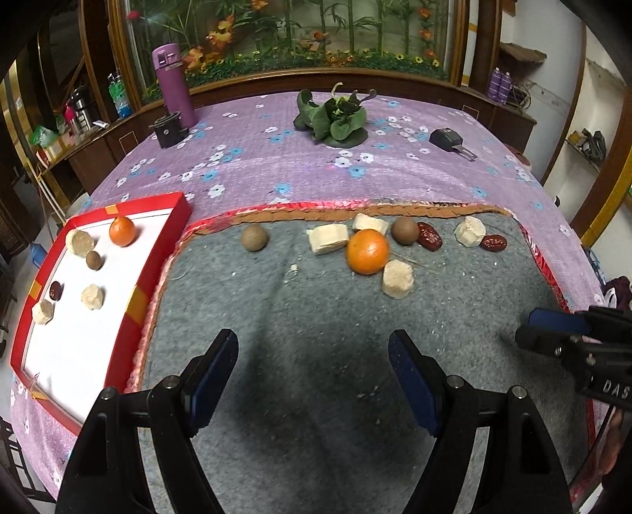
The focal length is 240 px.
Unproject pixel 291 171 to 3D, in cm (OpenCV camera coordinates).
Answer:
(-2.7, -11.9, 28.4)

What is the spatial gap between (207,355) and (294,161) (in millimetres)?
272

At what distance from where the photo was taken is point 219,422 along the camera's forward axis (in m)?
0.12

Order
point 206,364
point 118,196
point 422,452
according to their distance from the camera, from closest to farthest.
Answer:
point 206,364 < point 422,452 < point 118,196

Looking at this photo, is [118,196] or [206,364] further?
[118,196]

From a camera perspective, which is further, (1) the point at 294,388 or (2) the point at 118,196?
(2) the point at 118,196

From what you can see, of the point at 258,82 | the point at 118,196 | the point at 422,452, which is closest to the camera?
the point at 422,452

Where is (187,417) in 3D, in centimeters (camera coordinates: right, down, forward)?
(-4.1, 4.8, 6.0)

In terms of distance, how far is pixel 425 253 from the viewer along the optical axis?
0.20m

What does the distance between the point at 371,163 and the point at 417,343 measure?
0.755 feet

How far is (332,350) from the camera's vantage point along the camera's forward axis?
0.507ft

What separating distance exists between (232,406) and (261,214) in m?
0.16

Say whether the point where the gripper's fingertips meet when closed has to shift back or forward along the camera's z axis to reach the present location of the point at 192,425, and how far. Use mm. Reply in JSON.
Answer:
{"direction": "back", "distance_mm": 71}

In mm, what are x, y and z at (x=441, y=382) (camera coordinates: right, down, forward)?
(45, 41, 71)

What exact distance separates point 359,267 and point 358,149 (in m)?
0.22

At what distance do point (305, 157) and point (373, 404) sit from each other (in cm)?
28.9

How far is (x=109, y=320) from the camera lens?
16.6cm

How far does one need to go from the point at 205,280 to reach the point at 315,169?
0.19m

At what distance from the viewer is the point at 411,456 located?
0.354 feet

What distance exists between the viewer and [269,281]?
7.33 inches

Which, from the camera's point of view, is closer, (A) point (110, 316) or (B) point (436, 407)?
(B) point (436, 407)

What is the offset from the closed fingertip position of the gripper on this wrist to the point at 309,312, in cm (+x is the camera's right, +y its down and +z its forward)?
(-0.3, -0.3, 4.1)

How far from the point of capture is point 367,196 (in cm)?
24.2

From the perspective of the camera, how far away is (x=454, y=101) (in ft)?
3.12

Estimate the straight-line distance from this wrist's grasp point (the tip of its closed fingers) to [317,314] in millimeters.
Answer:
40

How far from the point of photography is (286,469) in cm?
10.8

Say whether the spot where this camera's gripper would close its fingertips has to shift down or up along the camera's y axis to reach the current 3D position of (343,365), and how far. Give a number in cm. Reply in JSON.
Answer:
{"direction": "down", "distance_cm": 2.9}
